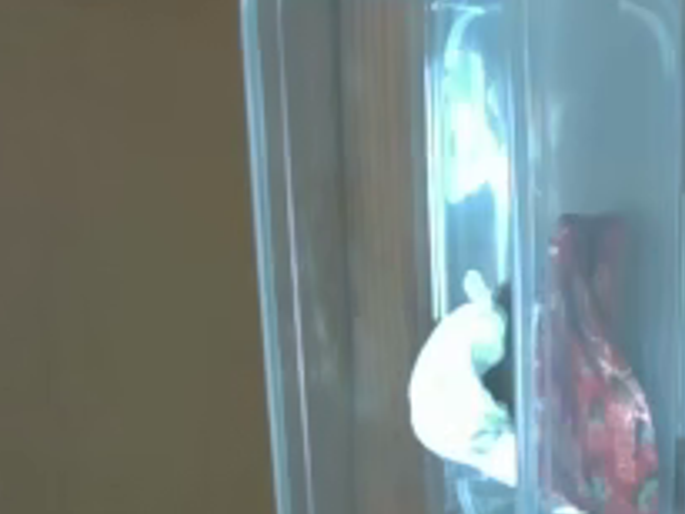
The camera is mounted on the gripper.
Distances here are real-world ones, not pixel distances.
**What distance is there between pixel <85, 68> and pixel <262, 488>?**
259 millimeters

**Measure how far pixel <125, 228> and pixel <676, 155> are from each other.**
300 millimeters

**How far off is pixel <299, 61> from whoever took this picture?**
510 millimeters

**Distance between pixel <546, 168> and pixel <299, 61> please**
170 millimeters

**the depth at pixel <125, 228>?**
593 millimeters

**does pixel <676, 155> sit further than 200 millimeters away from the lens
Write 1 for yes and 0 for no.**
1

